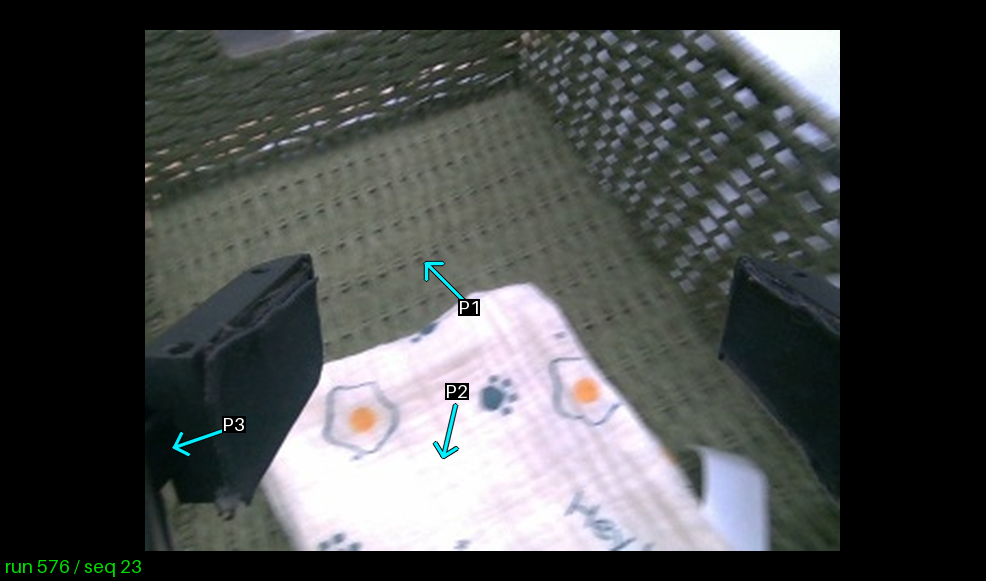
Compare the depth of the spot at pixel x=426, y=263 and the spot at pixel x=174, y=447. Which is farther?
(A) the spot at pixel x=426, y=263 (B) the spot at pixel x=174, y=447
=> A
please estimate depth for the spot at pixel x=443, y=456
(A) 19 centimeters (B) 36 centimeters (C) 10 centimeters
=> A
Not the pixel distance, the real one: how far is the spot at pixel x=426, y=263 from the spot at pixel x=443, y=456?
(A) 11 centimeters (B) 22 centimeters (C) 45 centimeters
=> A
